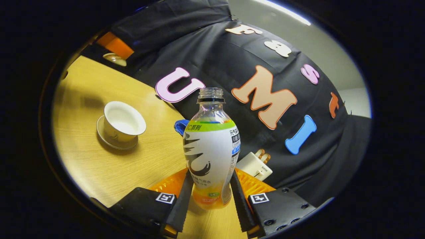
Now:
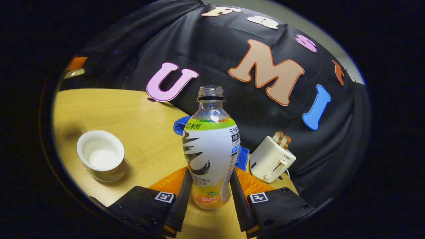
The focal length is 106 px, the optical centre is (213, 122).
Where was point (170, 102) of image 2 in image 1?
[173, 104]
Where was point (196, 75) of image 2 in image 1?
[203, 86]
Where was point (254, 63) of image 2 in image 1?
[255, 88]
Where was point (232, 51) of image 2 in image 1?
[240, 73]
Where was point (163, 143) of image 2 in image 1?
[162, 135]
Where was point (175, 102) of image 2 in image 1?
[178, 106]
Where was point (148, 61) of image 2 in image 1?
[164, 61]
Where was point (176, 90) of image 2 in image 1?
[182, 95]
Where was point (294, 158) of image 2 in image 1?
[270, 171]
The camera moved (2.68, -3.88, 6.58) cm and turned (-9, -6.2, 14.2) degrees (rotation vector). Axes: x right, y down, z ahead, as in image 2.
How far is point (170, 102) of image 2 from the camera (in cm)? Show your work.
In image 1: (173, 104)
Lens distortion: small
Corrected for the turn = (173, 104) rotated by (9, 6.2, -14.2) degrees = (179, 97)
Parallax in x = 179 - 170 = 9 px, too small to triangulate
Estimated depth ≈ 66.9 cm
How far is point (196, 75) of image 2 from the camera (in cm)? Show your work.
In image 1: (203, 86)
Lens distortion: too large to triangulate
Estimated depth ≈ 56.6 cm
